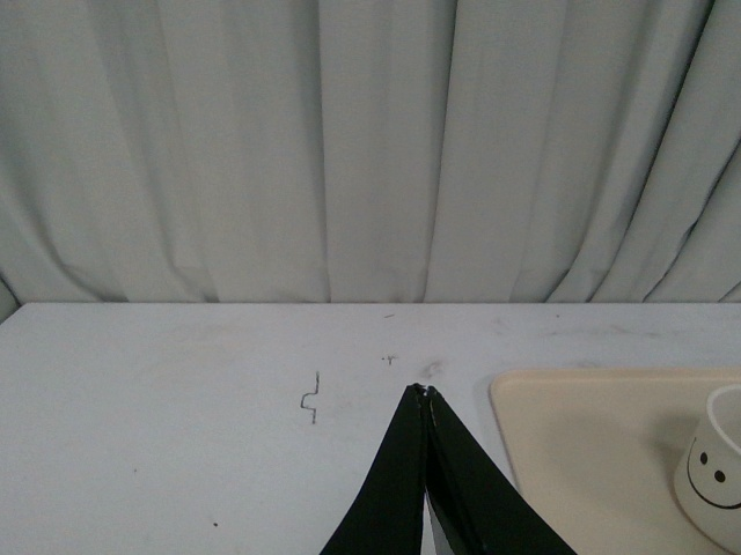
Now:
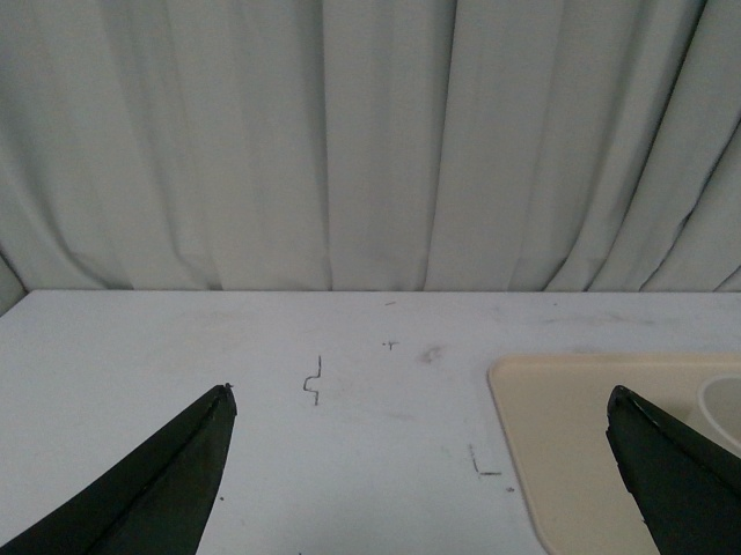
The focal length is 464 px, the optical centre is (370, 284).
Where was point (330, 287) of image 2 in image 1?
[328, 299]
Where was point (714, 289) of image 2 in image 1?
[719, 300]
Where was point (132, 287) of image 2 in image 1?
[126, 299]
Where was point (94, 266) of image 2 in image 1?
[87, 278]
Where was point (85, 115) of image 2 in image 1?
[77, 126]
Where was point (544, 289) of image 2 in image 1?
[546, 300]
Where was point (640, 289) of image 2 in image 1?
[644, 300]
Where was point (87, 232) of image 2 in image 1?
[80, 245]
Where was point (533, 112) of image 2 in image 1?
[534, 122]
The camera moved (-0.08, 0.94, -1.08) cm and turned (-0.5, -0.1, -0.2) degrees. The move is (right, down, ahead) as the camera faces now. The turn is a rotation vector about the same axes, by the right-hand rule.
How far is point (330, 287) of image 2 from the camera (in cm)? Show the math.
Same point in image 1: (328, 299)
Lens distortion: small
Without the rotation = (328, 299) rotated by (0.5, 0.1, 0.2) degrees = (329, 295)
Parallax in y = 295 - 287 = 8 px, too small to triangulate
Estimated depth: about 59.7 cm
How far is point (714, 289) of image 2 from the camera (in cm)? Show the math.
Same point in image 1: (719, 300)
Lens distortion: small
Without the rotation = (719, 300) rotated by (0.5, 0.1, 0.2) degrees = (720, 297)
Parallax in y = 297 - 289 = 8 px, too small to triangulate
Estimated depth: about 60.9 cm
